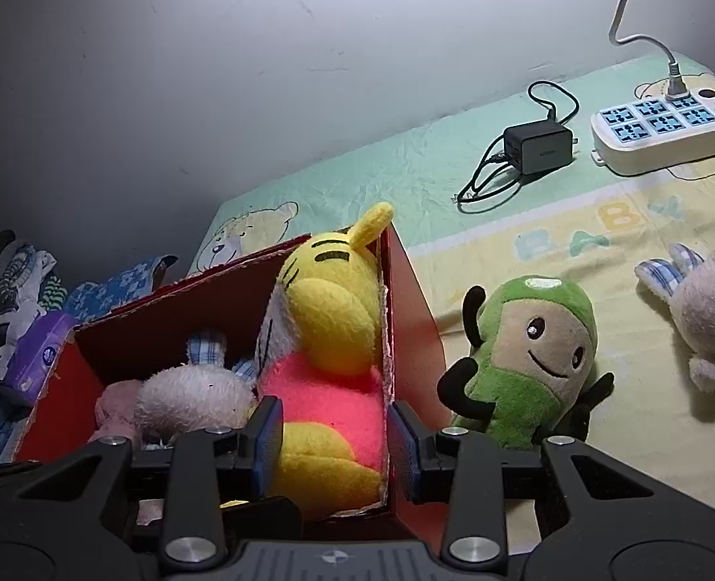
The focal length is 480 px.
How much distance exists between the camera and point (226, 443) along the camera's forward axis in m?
0.097

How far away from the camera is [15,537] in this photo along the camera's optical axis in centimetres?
4.8

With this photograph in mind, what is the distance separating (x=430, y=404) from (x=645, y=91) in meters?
0.505

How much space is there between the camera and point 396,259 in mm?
277

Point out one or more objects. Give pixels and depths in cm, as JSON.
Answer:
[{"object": "black charger", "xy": [536, 145], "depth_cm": 44.1}, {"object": "green plush", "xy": [530, 363], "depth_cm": 25.0}, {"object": "white power strip", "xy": [673, 129], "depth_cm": 37.6}, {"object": "bear-print sheet", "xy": [562, 233], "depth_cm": 39.7}]

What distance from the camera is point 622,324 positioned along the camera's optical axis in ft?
1.013

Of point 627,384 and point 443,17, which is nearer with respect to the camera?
point 627,384

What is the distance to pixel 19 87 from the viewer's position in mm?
605

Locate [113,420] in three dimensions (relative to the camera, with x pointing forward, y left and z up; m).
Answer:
(0.328, 0.186, -0.100)

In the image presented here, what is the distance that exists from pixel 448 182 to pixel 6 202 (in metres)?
0.821

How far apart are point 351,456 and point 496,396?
11.0cm

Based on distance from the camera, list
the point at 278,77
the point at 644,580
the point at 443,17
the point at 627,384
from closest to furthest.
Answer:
1. the point at 644,580
2. the point at 627,384
3. the point at 443,17
4. the point at 278,77

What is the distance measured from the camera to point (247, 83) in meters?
0.625

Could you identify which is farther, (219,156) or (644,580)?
(219,156)

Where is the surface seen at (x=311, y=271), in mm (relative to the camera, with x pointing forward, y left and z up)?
(230, 22, 9)

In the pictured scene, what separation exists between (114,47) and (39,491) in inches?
27.94

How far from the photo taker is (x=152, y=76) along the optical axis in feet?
2.014

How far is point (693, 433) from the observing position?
23.0 cm
